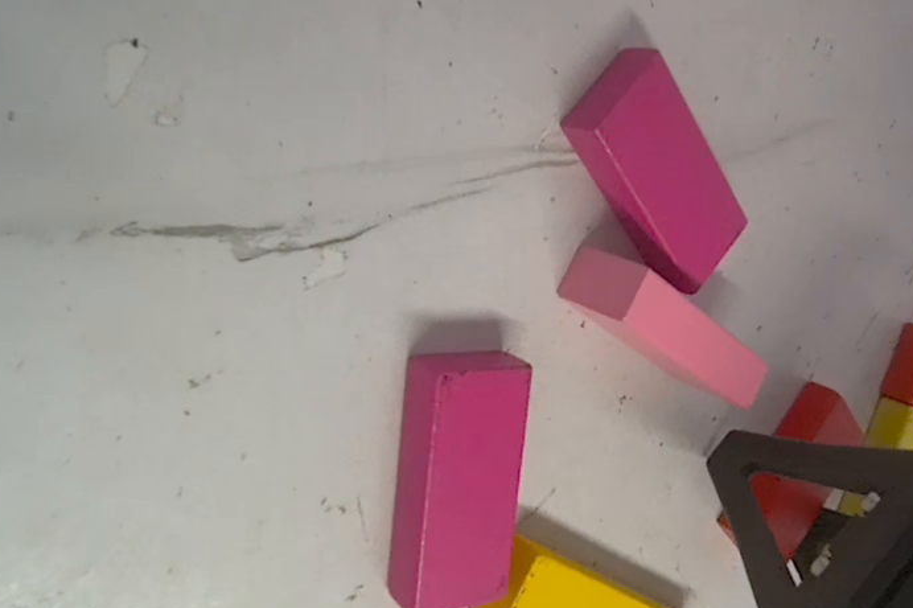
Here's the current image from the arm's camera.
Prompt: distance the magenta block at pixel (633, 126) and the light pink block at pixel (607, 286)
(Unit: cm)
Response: 3.9 cm

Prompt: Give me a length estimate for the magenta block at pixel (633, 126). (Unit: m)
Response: 0.062 m

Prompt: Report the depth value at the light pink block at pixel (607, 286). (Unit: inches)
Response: 9.1 in

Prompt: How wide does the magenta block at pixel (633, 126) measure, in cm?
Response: 3.2 cm

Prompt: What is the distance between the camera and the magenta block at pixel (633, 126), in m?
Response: 0.228 m

